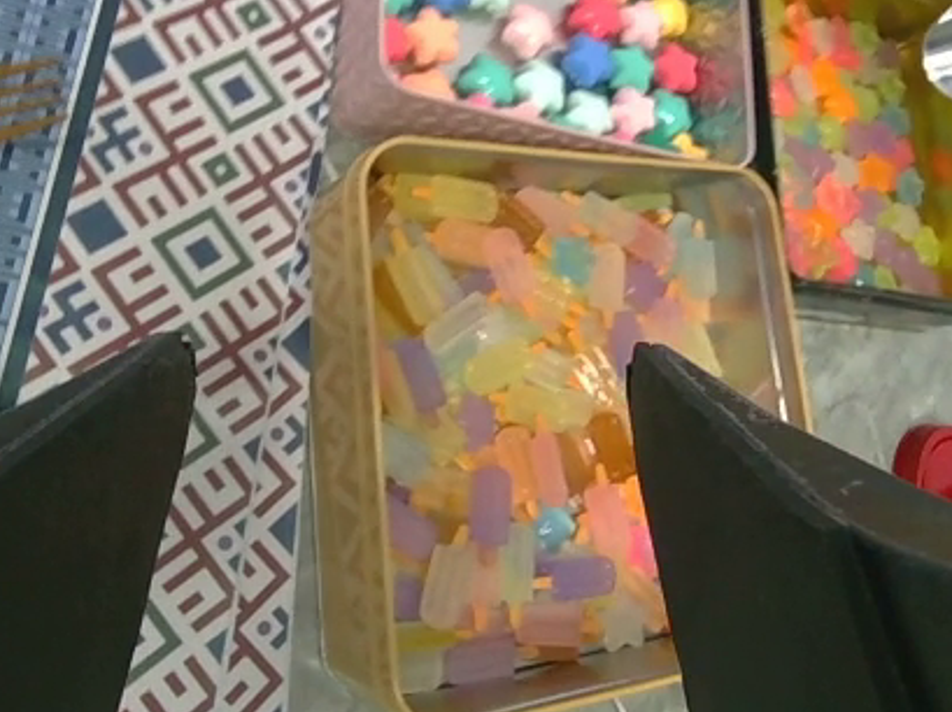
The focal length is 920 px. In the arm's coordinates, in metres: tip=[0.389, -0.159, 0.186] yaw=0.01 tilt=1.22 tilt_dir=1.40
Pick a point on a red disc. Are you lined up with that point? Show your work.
Red disc: pixel (939, 457)
Going straight down, the gripper lands at: (193, 442)
Offset right in the picture: about 0.365 m
Offset up in the picture: about 0.011 m
Picture right, in the arm's axes = (cos(yaw), sin(yaw)) = (cos(0.01), sin(0.01)) = (1.000, 0.010)
Picture up, in the arm's axes = (-sin(yaw), cos(yaw)) = (-0.010, 1.000)
Move = offset right * picture right + offset up * picture up = 0.365 * (1.000, 0.010) + 0.011 * (-0.010, 1.000) = (0.365, 0.015) m
Target = tip + move = (0.389, -0.159) + (0.365, 0.015) = (0.754, -0.144) m
Length of the move = sqrt(0.365^2 + 0.015^2) = 0.365 m
Lined up (within 0.02 m)? 0.365 >= 0.02, so no
